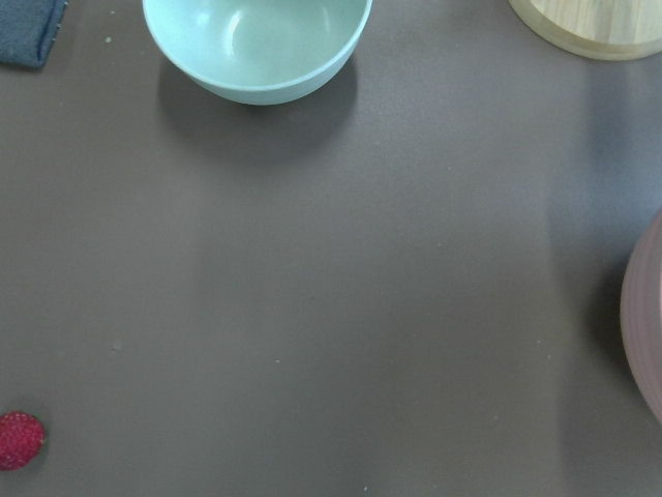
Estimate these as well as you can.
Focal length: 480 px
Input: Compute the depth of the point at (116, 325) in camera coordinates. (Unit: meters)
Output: 0.300 meters from the camera.
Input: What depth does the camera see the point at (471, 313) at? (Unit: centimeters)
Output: It's roughly 29.8 centimeters from the lens.
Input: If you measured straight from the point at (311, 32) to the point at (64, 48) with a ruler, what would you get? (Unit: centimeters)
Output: It's about 17.6 centimeters.
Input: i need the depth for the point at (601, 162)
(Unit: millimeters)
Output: Roughly 314 millimeters from the viewpoint.
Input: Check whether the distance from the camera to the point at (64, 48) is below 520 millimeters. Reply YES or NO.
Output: YES.
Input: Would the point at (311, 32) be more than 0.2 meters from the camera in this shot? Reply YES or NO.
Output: YES.
